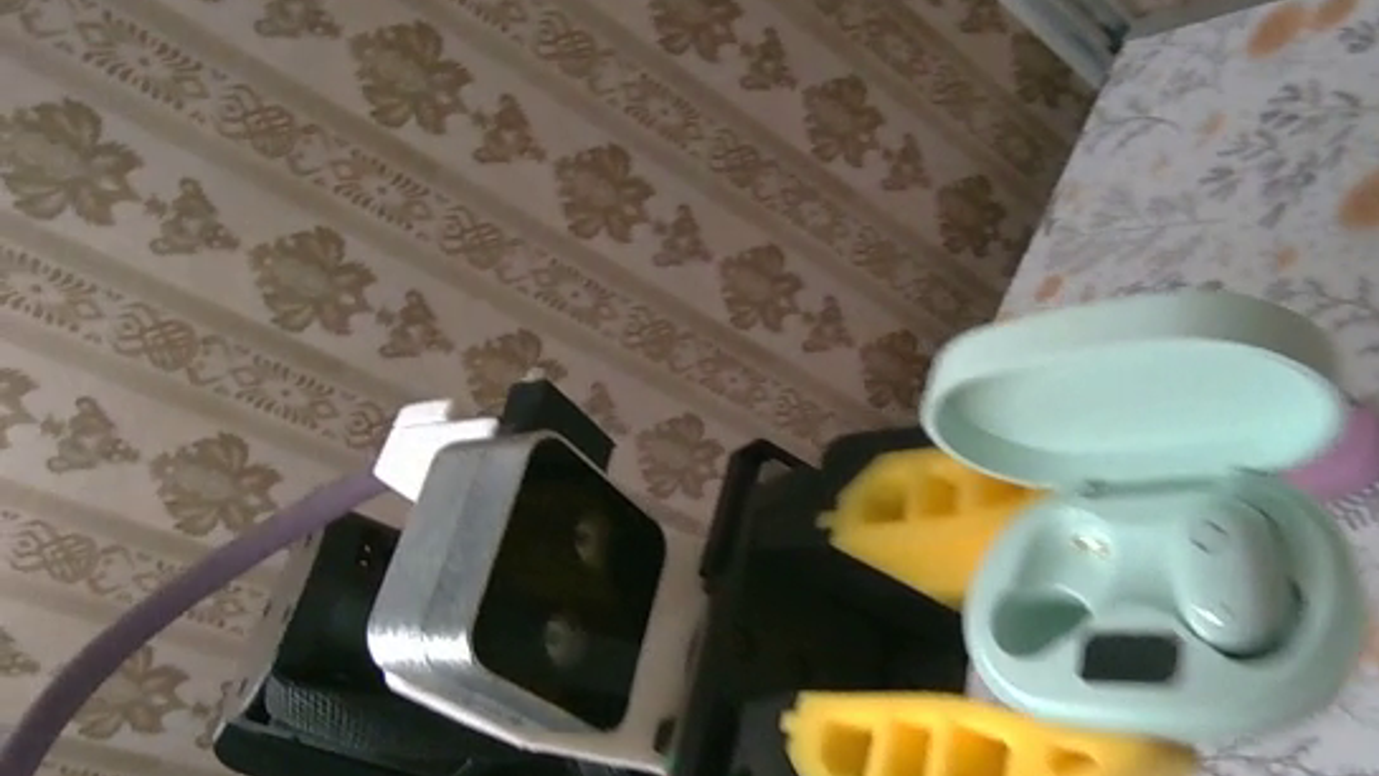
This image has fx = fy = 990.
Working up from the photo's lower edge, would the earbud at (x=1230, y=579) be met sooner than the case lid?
Yes.
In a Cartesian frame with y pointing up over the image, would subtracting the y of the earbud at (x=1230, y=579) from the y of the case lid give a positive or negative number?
Positive.
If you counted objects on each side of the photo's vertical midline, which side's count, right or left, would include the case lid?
Right.
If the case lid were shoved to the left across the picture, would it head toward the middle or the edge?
The middle.
